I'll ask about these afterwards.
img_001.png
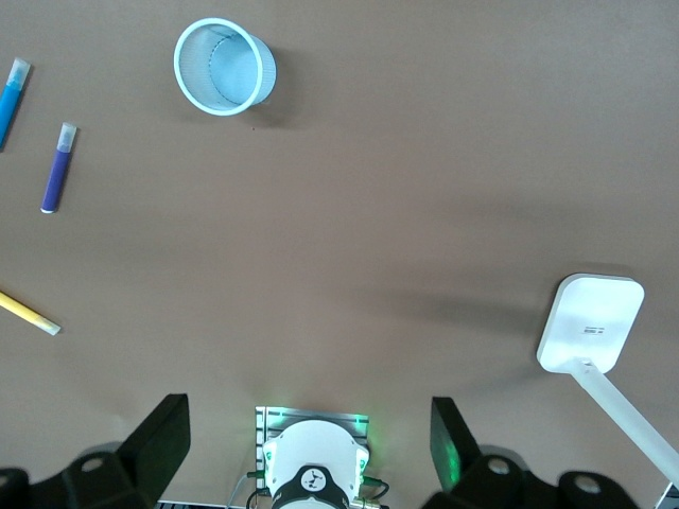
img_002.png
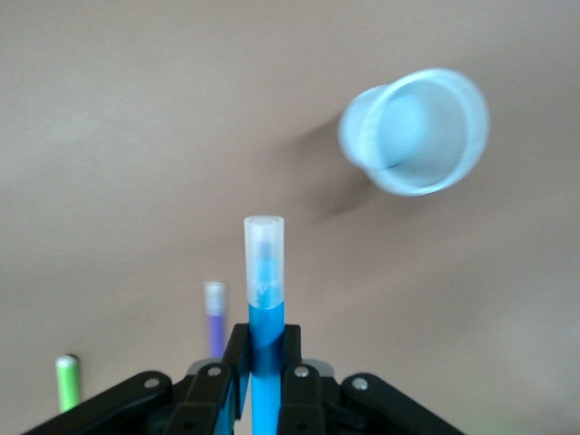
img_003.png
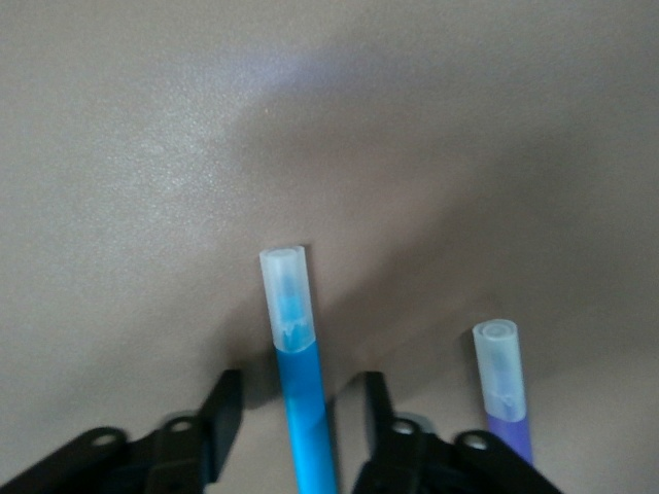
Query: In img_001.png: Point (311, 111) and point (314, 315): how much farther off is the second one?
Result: 11.5 cm
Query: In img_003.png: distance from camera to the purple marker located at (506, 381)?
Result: 14.7 cm
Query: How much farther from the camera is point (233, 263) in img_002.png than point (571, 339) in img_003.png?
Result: 22.7 cm
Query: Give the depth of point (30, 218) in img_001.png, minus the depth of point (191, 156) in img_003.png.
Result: 44.4 cm
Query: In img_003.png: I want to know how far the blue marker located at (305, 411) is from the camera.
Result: 14.8 cm
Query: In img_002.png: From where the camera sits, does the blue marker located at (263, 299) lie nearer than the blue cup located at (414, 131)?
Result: yes
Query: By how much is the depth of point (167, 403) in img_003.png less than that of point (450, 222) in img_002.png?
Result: 22.8 cm
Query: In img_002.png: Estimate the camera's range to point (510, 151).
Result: 37.1 cm
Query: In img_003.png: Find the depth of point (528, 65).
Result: 12.8 cm
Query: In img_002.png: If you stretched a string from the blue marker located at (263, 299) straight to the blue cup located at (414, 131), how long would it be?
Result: 27.5 cm
